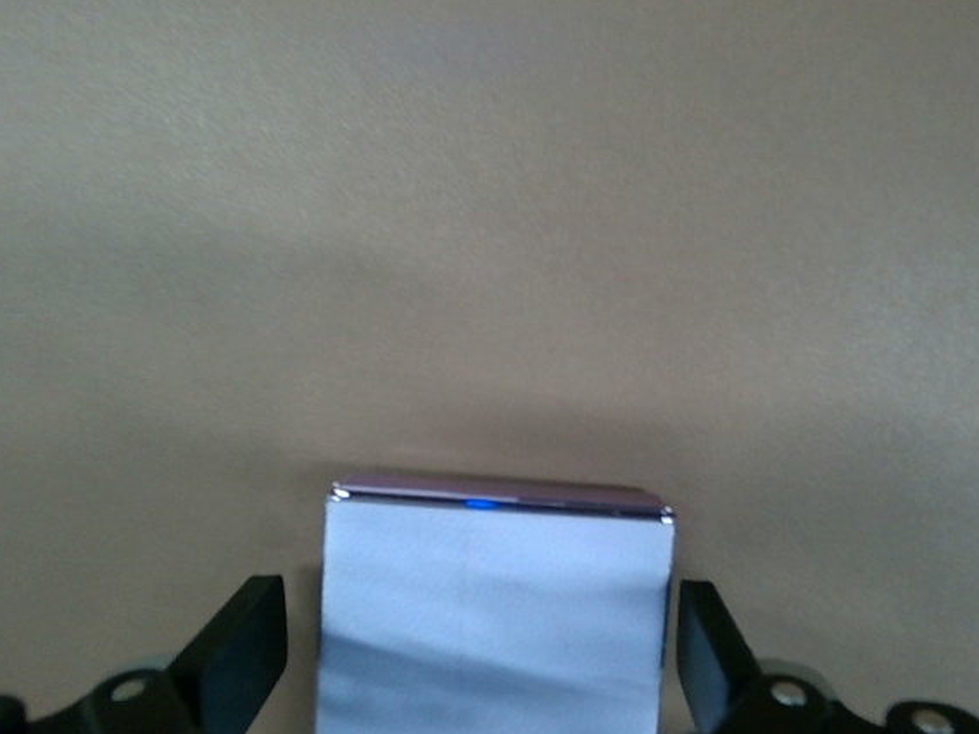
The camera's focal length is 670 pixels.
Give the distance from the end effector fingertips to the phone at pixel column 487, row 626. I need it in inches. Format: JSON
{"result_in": 0.8}
